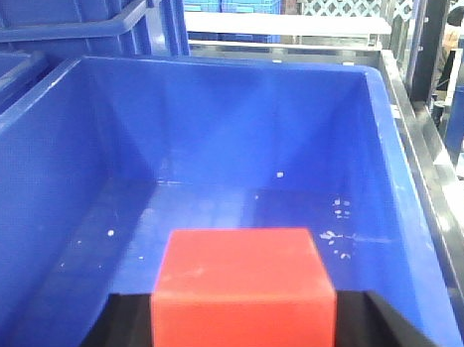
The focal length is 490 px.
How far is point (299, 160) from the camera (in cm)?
61.2
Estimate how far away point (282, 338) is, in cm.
9.3
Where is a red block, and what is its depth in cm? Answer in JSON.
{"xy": [243, 333], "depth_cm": 9.2}
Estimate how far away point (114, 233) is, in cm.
57.0
